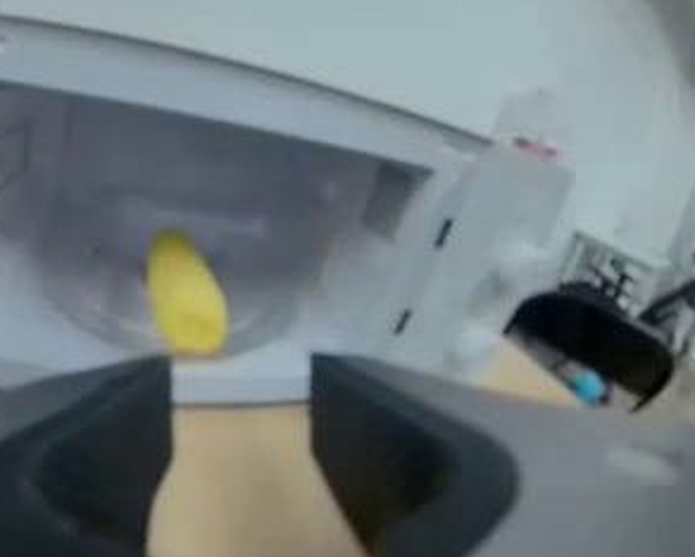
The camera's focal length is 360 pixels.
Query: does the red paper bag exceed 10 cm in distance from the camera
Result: I don't see any red paper bag in this image.
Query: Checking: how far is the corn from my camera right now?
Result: The photo places the corn at a depth of 21.8 cm.
